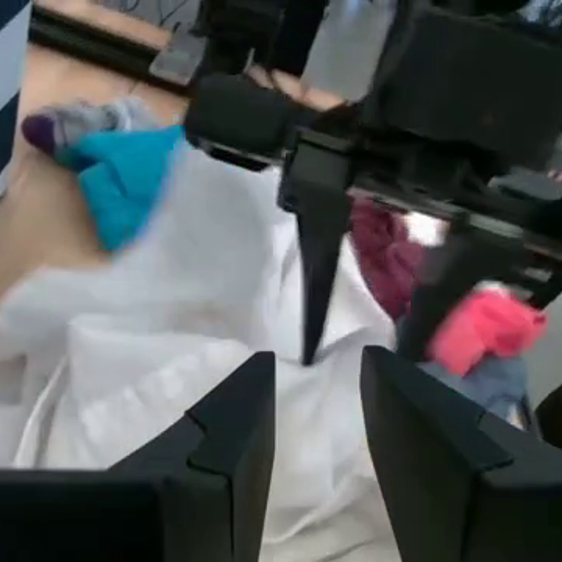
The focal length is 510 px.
lateral delta fingertips to the dark grey garment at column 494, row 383
=> 170 mm to the right
If the gripper were to line up with the cloth at column 494, row 325, would it shift left or right?
=> right
Does the TCP fall short of the dark grey garment after 400 mm along its heading? Answer yes or no.
=> no
up or down in the cam view to aim at the dark grey garment
=> down
